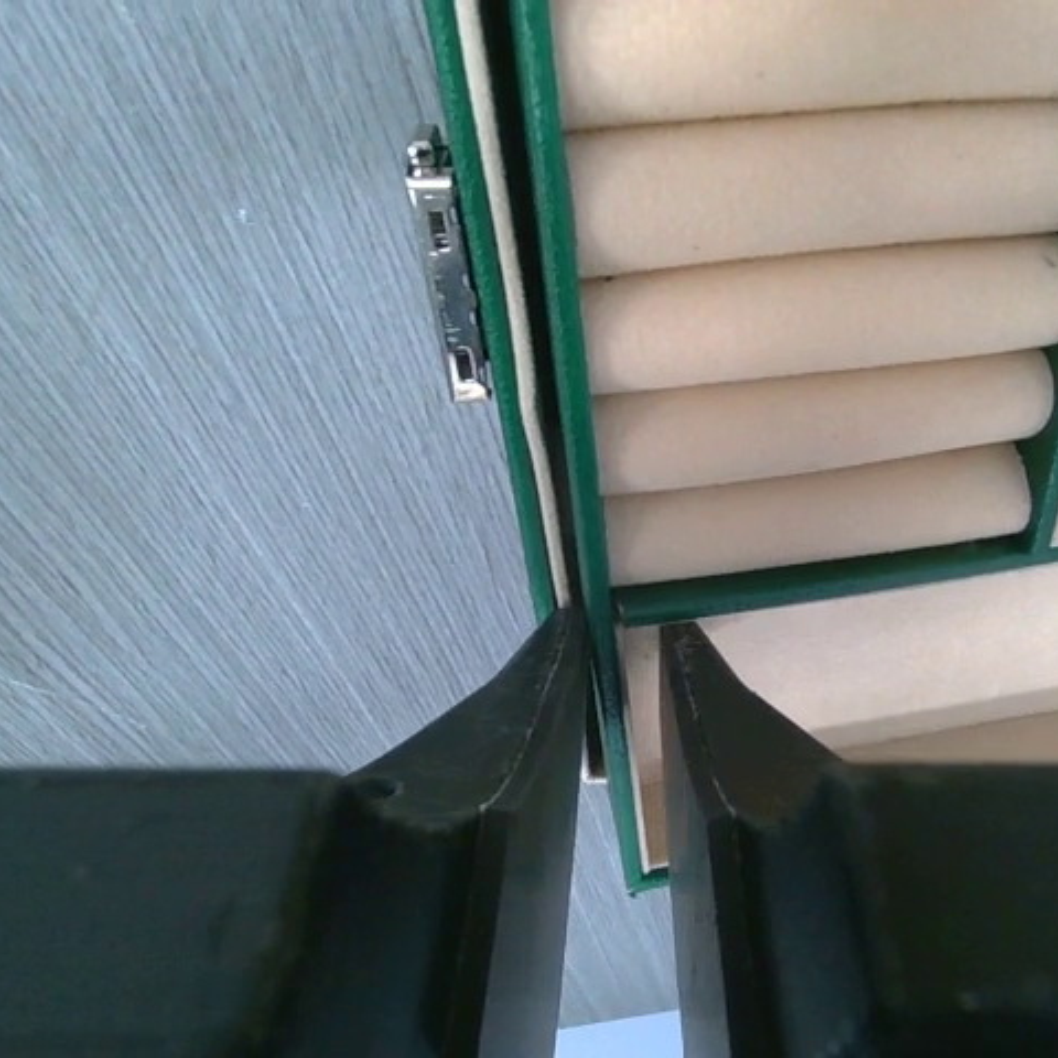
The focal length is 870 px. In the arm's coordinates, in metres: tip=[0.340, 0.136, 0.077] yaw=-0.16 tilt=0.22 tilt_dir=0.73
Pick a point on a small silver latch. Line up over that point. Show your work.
Small silver latch: pixel (433, 188)
Going straight down, the gripper lands at: (617, 632)
Offset right in the image ~ -0.021 m
Offset up in the image ~ 0.075 m
Image right, in the arm's axes = (cos(yaw), sin(yaw)) = (cos(-0.16), sin(-0.16)) = (0.987, -0.159)
Image up, in the arm's axes = (-sin(yaw), cos(yaw)) = (0.159, 0.987)
Move = offset right * image right + offset up * image up = -0.021 * (0.987, -0.159) + 0.075 * (0.159, 0.987) = (-0.009, 0.077) m
Goal = tip + move = (0.340, 0.136) + (-0.009, 0.077) = (0.331, 0.213) m
Length of the move = sqrt((-0.009)**2 + 0.077**2) = 0.078 m
Lined up already (within 0.02 m)? 0.078 >= 0.02, so no
